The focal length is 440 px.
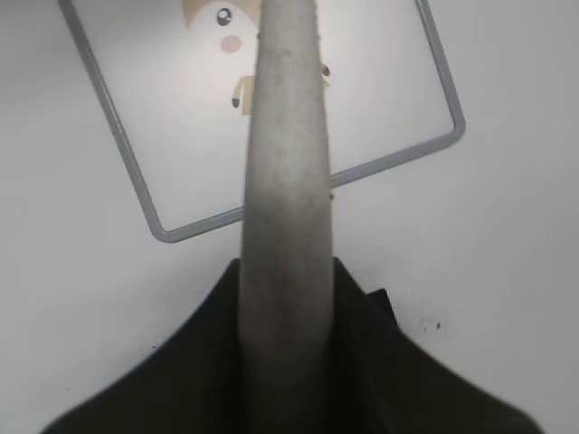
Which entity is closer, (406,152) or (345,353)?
(345,353)

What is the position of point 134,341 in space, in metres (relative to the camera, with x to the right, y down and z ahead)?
(-0.109, 0.098, 0.311)

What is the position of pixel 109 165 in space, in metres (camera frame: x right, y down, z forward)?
(-0.121, -0.023, 0.298)

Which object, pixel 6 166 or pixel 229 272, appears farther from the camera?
pixel 6 166

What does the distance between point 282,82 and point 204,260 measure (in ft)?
0.775

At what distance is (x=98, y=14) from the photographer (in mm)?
285

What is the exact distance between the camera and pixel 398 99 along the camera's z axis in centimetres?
29.7

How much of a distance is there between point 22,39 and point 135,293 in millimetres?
181

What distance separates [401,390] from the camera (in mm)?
64

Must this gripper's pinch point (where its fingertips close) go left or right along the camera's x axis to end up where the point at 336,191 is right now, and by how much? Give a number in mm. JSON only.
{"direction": "right", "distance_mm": 32}

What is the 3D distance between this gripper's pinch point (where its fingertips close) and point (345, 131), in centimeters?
19.4

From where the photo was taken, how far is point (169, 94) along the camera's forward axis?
0.291 metres

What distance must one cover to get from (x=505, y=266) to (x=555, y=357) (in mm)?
79

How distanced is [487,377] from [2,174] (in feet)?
1.197

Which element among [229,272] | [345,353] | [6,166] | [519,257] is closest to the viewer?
[345,353]

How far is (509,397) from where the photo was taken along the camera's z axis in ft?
1.073

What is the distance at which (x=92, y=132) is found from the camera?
29.5 cm

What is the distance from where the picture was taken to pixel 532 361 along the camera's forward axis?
0.325m

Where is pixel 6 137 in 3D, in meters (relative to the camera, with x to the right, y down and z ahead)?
(-0.186, -0.041, 0.293)

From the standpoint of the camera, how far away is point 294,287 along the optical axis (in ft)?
0.273

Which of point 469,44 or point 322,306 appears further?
point 469,44

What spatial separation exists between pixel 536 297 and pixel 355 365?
0.302 metres

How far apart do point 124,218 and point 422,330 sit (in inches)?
8.80

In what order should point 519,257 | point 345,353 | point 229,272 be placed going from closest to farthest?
point 345,353 → point 229,272 → point 519,257

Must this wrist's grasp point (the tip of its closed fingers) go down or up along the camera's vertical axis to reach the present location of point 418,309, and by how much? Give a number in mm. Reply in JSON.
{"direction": "down", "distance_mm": 53}

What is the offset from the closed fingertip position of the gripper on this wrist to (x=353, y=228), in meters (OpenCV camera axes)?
(0.045, -0.006, 0.189)

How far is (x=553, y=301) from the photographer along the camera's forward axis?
12.66 inches
